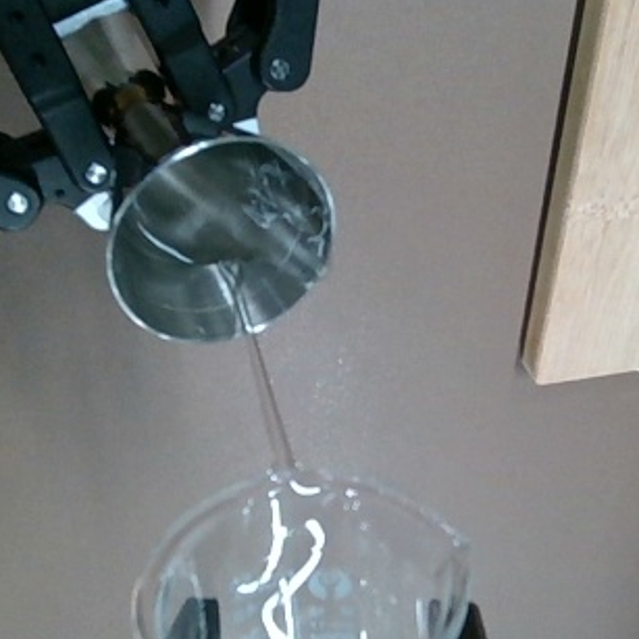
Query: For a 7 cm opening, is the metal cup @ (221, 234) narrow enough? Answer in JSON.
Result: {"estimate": true}
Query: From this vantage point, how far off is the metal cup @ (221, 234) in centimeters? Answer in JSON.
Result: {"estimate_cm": 17.6}
